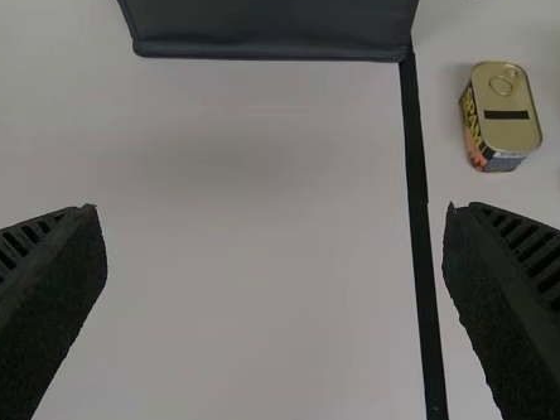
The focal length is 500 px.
1. Which one is deeper in the image, the spot at (x=546, y=295) or the spot at (x=115, y=92)? Tell me briefly.
The farther one is the spot at (x=115, y=92).
2. please estimate depth for the spot at (x=201, y=54)
No need to be exact. Tell me briefly.
I'd estimate 0.53 m.
3. Which is the more faraway one, the spot at (x=120, y=324) or the spot at (x=536, y=405)? Tell me briefly.
The farther one is the spot at (x=120, y=324).
4. So how far away from us is the spot at (x=1, y=54) in this picture? No need to be exact. Tell me briefly.
Around 0.55 m.
